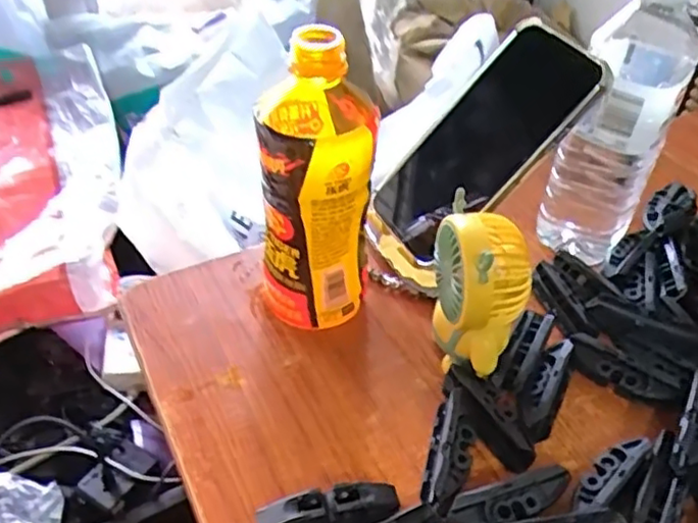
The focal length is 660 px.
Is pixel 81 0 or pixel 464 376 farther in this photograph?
pixel 81 0

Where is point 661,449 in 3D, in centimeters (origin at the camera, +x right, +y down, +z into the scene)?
(17.3, 10.4, 36.5)

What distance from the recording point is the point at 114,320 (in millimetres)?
833

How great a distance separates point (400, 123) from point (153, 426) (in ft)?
1.44

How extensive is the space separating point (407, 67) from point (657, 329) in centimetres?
92.7

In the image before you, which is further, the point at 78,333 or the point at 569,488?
the point at 78,333

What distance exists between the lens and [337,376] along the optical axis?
41.6 cm

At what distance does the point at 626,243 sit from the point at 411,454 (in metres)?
0.25

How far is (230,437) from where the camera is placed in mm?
381

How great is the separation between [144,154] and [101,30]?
38.1 cm

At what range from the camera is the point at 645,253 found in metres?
0.49

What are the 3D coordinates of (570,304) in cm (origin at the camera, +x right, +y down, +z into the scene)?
(15.1, 2.9, 44.8)

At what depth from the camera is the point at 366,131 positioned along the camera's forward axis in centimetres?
35.7

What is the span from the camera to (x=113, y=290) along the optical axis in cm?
76.3

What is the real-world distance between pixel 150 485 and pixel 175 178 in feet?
1.19

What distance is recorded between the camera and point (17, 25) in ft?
3.06

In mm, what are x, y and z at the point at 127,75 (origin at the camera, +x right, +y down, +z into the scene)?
(-337, -282, 1004)

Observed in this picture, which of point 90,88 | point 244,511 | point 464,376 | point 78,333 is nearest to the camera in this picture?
point 244,511

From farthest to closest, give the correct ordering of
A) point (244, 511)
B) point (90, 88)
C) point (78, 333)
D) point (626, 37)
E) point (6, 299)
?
point (90, 88) → point (78, 333) → point (6, 299) → point (626, 37) → point (244, 511)

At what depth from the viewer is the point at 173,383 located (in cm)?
41.0

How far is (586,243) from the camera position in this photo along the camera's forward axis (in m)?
0.52

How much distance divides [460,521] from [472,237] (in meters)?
0.15

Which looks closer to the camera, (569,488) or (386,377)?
(569,488)
